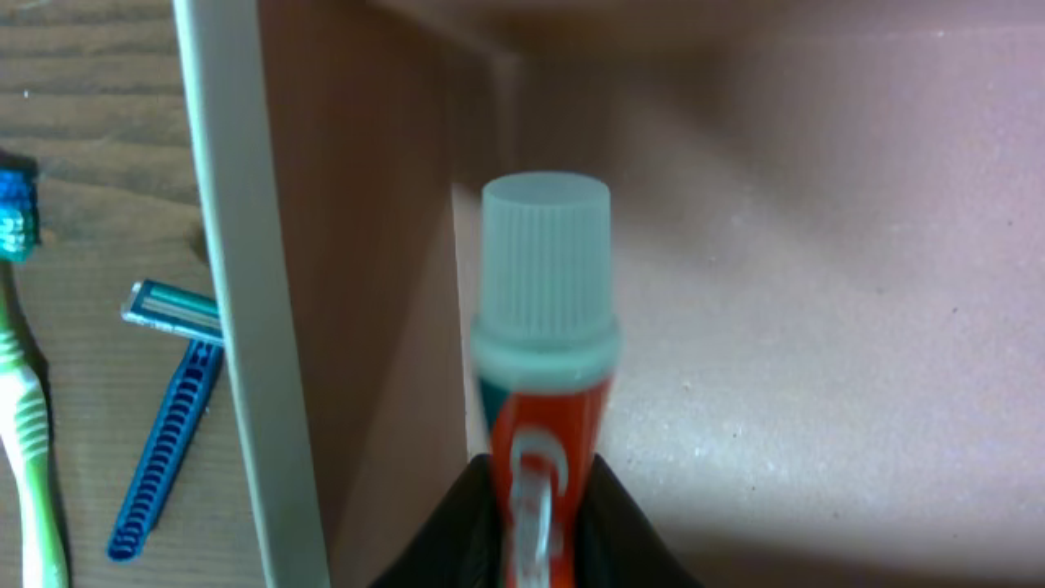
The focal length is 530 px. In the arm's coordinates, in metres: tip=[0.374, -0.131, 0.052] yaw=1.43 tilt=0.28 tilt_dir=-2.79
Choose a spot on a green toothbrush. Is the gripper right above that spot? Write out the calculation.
Green toothbrush: at (23, 402)
Where the gripper would land: (550, 369)
Error right in the image ≈ -0.179 m
Error up in the image ≈ -0.021 m
Image right, in the arm's axes = (cos(yaw), sin(yaw)) = (cos(1.43), sin(1.43)) = (0.140, 0.990)
Image up, in the arm's axes = (-sin(yaw), cos(yaw)) = (-0.990, 0.140)
Move = error right * image right + error up * image up = -0.179 * (0.140, 0.990) + (-0.021) * (-0.990, 0.140) = (-0.004, -0.180) m
Goal = tip + move = (0.374, -0.131) + (-0.004, -0.180) = (0.370, -0.311) m
Length of the move = sqrt((-0.004)^2 + (-0.180)^2) = 0.180 m
Lined up (within 0.02 m)? 0.180 >= 0.02, so no
